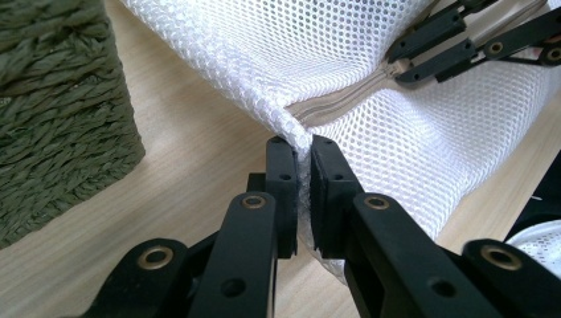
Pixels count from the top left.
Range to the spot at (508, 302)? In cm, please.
I'd estimate 5.0 cm.
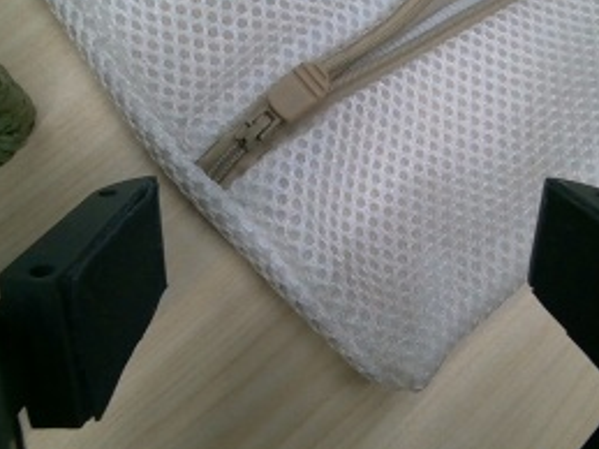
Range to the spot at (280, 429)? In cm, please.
I'd estimate 13.0 cm.
